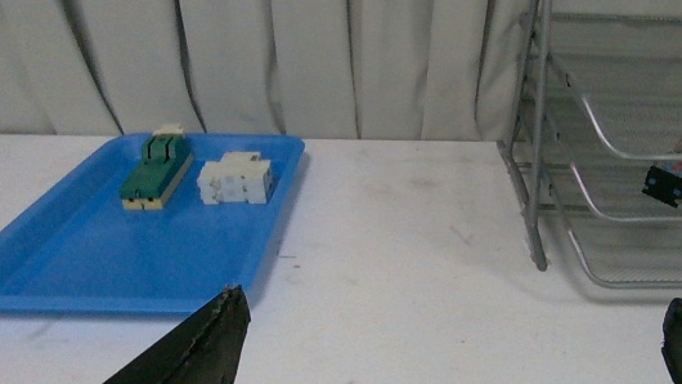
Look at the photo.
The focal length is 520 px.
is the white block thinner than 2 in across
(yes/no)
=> no
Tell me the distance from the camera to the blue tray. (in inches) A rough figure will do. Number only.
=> 22
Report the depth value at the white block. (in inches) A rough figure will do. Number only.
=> 23
